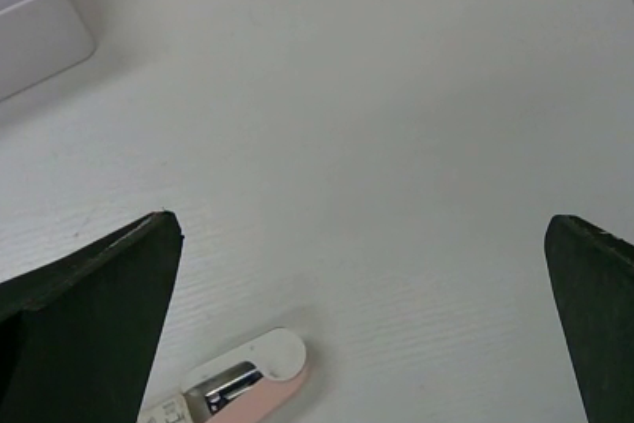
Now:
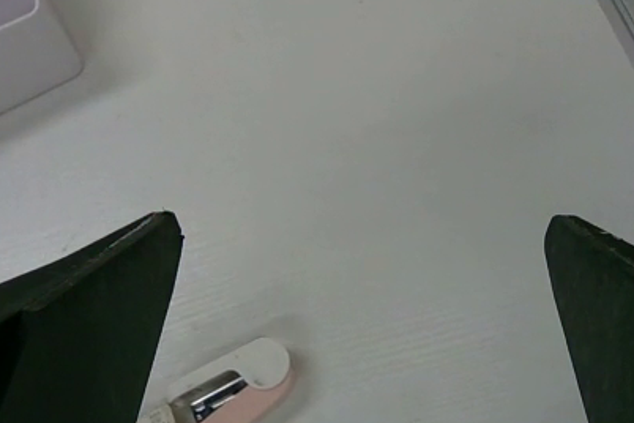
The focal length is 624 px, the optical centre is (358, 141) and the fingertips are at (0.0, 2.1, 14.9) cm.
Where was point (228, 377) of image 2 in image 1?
[243, 368]
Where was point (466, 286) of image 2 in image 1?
[480, 279]
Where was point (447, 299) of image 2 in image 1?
[462, 291]
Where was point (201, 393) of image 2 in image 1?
[216, 384]
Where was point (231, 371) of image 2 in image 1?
[246, 362]
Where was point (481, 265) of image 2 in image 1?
[495, 259]
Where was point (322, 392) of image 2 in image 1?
[337, 384]
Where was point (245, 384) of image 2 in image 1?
[260, 375]
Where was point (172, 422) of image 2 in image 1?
[186, 412]
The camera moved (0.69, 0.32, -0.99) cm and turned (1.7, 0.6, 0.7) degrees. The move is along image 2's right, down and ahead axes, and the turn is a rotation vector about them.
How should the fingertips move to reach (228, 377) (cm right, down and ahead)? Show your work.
Same point in image 1: (243, 368)
Lens distortion: small
Without the rotation = (243, 368) rotated by (-1.7, -0.6, -0.7) degrees = (238, 391)
Shift in y = 391 - 377 = 14 px
Pixels from centre = 391 - 141 = 250 px
Depth = (focal length * move down - pixels from centre * move ahead) / shift = (624 * 0.32 - 250 * (-0.99)) / 14 = (199.68 - (-247.5)) / 14 = 447.18 / 14 = 31.9 cm
Right of the camera = (x - centre x) * depth / focal length = (228 - 358) * 31.9 / 624 = -6.6 cm
Down from the camera = (y - centre y) * depth / focal length = (377 - 141) * 31.9 / 624 = 12.1 cm
Offset = (right, down, depth) - fingertips = (-6.6, 12.1, 31.9) - (0.0, 2.1, 14.9) = (-6.6, 10.0, 17.0) cm
If I closed now, would that point be between the fingertips? no
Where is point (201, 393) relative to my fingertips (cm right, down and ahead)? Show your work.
Same point in image 1: (216, 384)
Lens distortion: small
Without the rotation = (216, 384) rotated by (-1.7, -0.6, -0.7) degrees = (210, 408)
Shift in y = 408 - 393 = 15 px
Pixels from centre = 408 - 141 = 267 px
Depth = (focal length * move down - pixels from centre * move ahead) / shift = (624 * 0.32 - 267 * (-0.99)) / 15 = (199.68 - (-264.33)) / 15 = 464.01 / 15 = 30.9 cm
Right of the camera ~ -7.9 cm
Down from the camera ~ 12.6 cm
Offset = (right, down, depth) - fingertips = (-7.9, 12.6, 30.9) - (0.0, 2.1, 14.9) = (-7.9, 10.5, 16.0) cm
If I closed now, would that point be between the fingertips? no
